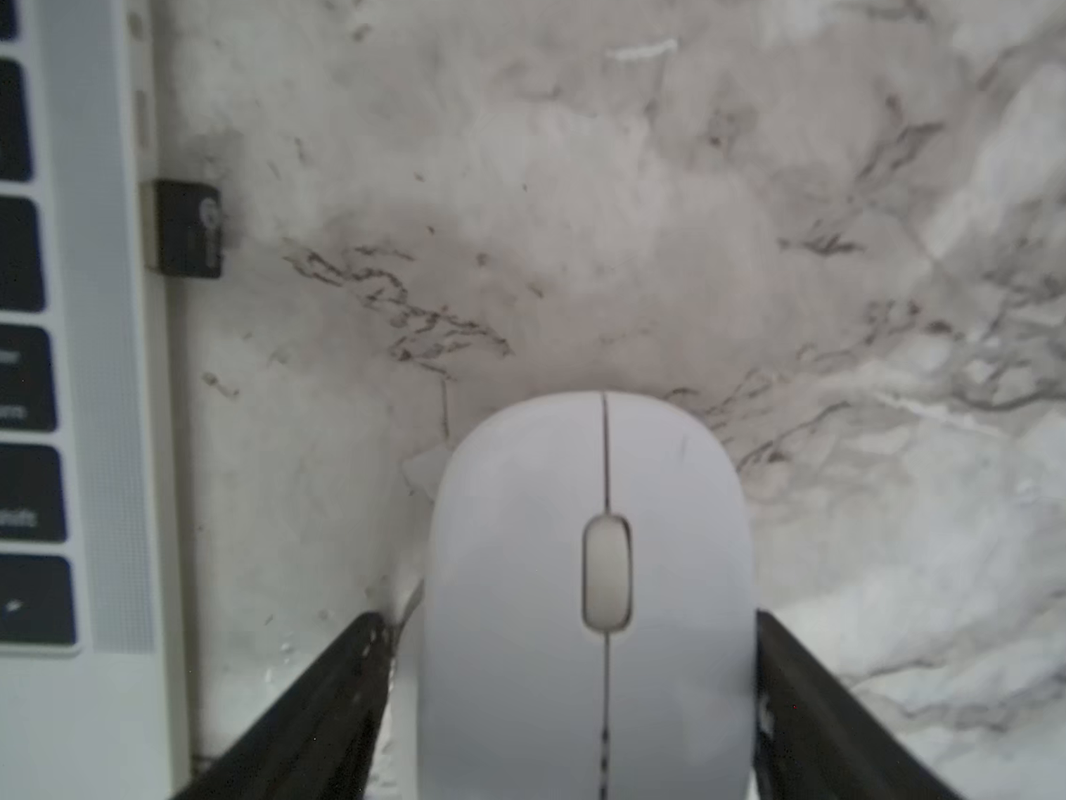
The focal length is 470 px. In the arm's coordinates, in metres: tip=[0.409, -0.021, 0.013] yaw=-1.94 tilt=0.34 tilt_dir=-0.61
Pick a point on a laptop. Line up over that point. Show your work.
Laptop: pixel (29, 675)
Going straight down, the gripper lands at: (552, 627)
Error right in the image ≈ -0.097 m
Error up in the image ≈ 0.000 m
Image right, in the arm's axes = (cos(yaw), sin(yaw)) = (cos(-1.94), sin(-1.94)) = (-0.361, -0.933)
Image up, in the arm's axes = (-sin(yaw), cos(yaw)) = (0.933, -0.361)
Move = error right * image right + error up * image up = -0.097 * (-0.361, -0.933) + 0.000 * (0.933, -0.361) = (0.035, 0.091) m
Target = tip + move = (0.409, -0.021) + (0.035, 0.091) = (0.444, 0.070) m
Distance to move = sqrt(0.035^2 + 0.091^2) = 0.097 m
Lined up to begin with (within 0.02 m)? 0.097 >= 0.02, so no
